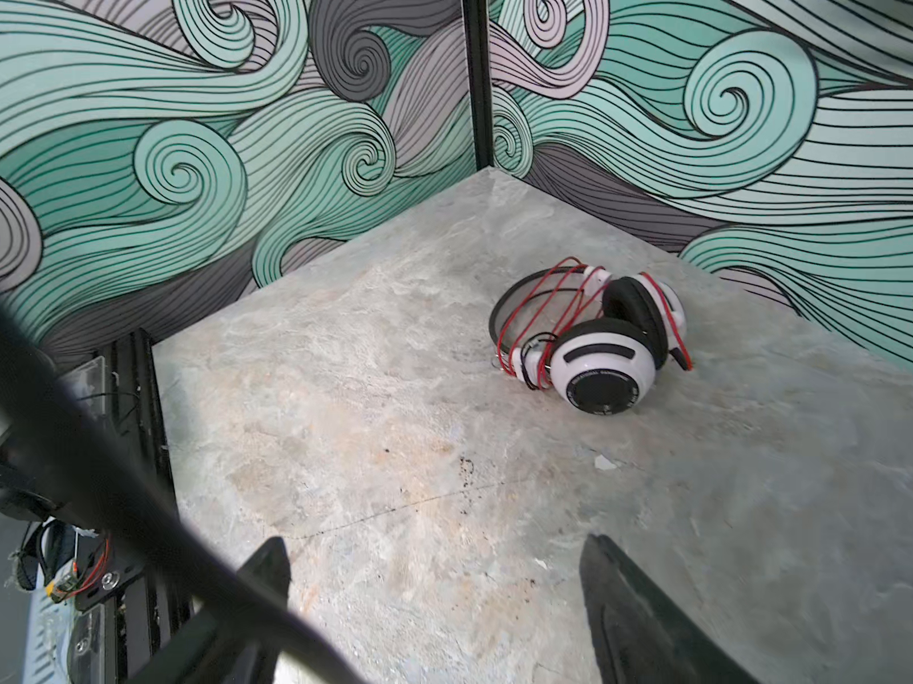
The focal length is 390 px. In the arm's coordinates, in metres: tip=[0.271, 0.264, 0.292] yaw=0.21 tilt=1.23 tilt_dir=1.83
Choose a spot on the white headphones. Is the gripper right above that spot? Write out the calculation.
White headphones: at (599, 357)
Where the gripper would land: (483, 672)
Error right in the image ≈ 0.134 m
Error up in the image ≈ 0.209 m
Image right, in the arm's axes = (cos(yaw), sin(yaw)) = (cos(0.21), sin(0.21)) = (0.978, 0.208)
Image up, in the arm's axes = (-sin(yaw), cos(yaw)) = (-0.208, 0.978)
Move = error right × image right + error up × image up = 0.134 × (0.978, 0.208) + 0.209 × (-0.208, 0.978) = (0.088, 0.232) m
New position = tip + move = (0.271, 0.264) + (0.088, 0.232) = (0.359, 0.496) m
Distance to move = √(0.088² + 0.232²) = 0.248 m
Lined up (within 0.02 m)? 0.248 ≥ 0.02, so no
